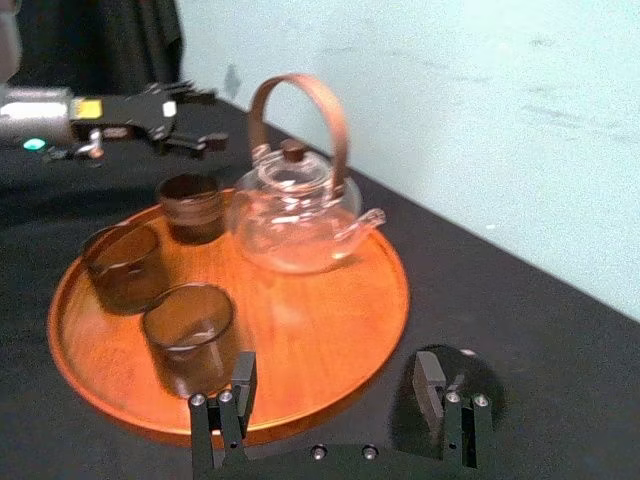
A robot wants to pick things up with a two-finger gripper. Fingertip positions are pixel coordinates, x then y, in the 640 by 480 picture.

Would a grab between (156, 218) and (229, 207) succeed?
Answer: Yes

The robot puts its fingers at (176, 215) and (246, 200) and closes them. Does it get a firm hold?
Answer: No

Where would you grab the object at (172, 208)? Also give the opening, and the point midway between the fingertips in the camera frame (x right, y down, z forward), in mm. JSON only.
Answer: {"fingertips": [[156, 219], [227, 202]], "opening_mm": 82, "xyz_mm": [-149, -41, 454]}

